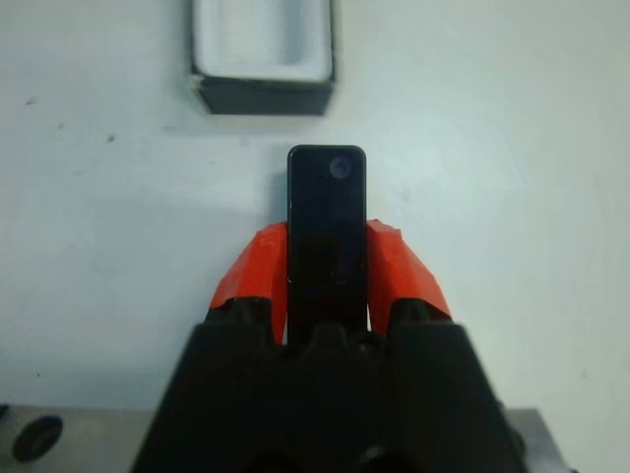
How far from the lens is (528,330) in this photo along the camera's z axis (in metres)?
0.131

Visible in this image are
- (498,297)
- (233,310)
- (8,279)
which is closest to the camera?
(233,310)

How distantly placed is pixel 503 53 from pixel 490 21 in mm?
16

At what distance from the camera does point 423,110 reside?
12.4 centimetres

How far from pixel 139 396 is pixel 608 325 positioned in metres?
0.206

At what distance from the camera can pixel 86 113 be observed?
104mm

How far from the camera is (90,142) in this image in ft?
0.343

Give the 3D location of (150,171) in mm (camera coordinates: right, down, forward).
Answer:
(-64, -31, 108)

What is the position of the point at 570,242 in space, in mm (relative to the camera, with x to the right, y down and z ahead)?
(113, -6, 134)

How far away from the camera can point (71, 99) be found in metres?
0.103

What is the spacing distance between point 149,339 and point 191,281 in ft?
0.084

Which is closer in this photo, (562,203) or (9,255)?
(9,255)

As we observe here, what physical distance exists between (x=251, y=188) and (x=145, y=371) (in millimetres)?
78

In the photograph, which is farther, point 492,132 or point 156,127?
point 492,132

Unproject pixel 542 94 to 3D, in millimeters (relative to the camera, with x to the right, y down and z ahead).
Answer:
(100, -74, 133)

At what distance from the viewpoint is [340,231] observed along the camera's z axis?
0.106 m

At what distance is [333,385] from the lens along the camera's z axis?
0.051 meters

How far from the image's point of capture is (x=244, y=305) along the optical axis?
0.073m

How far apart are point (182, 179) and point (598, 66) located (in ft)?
0.654

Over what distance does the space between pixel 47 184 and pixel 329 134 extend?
104mm

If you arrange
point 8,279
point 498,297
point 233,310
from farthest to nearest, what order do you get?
1. point 498,297
2. point 8,279
3. point 233,310

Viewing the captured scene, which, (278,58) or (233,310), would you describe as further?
(278,58)

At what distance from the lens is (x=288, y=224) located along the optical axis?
105 mm
